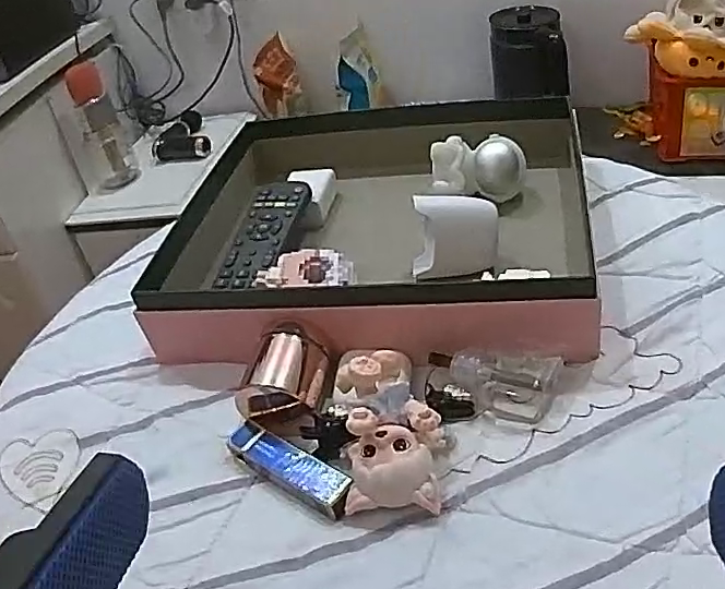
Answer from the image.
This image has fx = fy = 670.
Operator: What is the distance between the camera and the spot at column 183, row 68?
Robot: 1.402 metres
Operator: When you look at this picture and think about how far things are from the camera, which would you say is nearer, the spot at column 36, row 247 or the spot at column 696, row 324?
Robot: the spot at column 696, row 324
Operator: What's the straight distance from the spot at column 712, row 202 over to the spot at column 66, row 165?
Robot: 1.193 metres
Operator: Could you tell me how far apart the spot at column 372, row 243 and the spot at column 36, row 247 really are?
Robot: 0.940 metres
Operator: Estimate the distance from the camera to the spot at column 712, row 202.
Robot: 0.454 metres
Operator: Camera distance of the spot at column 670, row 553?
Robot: 0.262 metres
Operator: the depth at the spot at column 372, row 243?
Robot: 0.488 metres
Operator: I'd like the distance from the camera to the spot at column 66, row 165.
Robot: 1.254 metres
